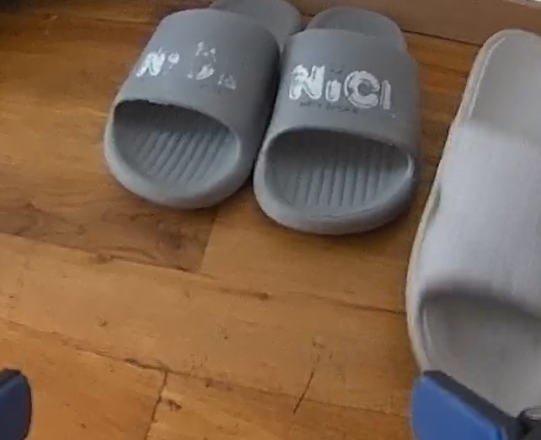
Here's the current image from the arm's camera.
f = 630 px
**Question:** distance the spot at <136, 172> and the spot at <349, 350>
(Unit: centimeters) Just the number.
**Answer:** 15.9

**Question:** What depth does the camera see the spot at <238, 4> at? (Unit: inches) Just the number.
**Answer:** 19.6

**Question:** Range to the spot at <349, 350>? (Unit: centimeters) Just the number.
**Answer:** 31.6

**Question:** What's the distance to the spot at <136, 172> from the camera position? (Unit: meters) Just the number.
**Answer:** 0.356

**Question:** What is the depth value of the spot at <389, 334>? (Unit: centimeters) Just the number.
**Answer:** 32.4

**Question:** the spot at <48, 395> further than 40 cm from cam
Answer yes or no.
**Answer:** no

